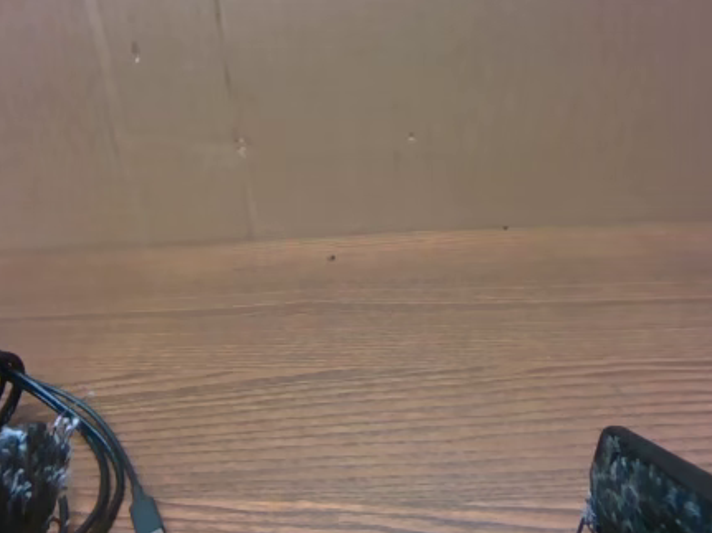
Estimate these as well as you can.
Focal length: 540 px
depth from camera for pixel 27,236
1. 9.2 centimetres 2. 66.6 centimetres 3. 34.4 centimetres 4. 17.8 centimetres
2
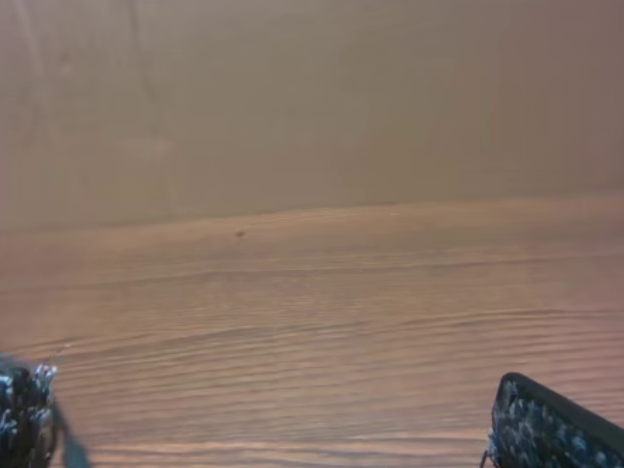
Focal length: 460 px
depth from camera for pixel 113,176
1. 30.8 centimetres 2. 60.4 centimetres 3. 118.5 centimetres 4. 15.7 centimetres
2
